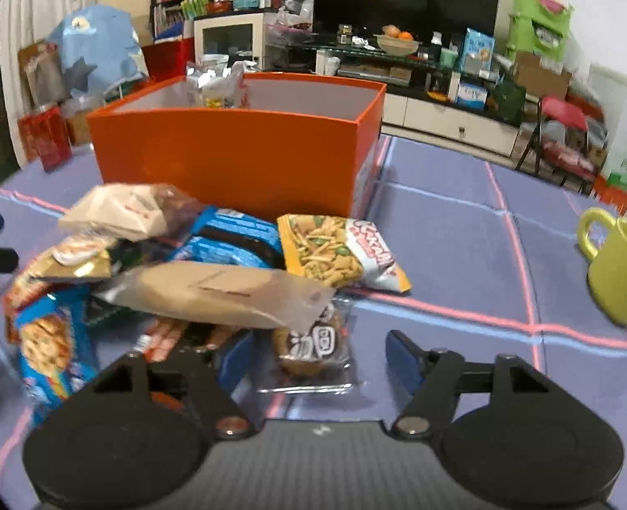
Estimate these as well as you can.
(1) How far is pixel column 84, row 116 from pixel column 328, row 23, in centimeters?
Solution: About 155.7 cm apart.
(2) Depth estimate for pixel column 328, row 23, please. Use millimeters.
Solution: Close to 1401 mm.
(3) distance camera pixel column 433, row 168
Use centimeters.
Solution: Looks like 37.1 cm.
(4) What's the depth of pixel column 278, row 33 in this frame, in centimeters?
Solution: 136.2 cm, roughly.
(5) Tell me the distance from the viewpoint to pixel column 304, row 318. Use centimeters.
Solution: I'd estimate 13.9 cm.
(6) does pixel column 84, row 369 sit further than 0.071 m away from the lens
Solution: Yep
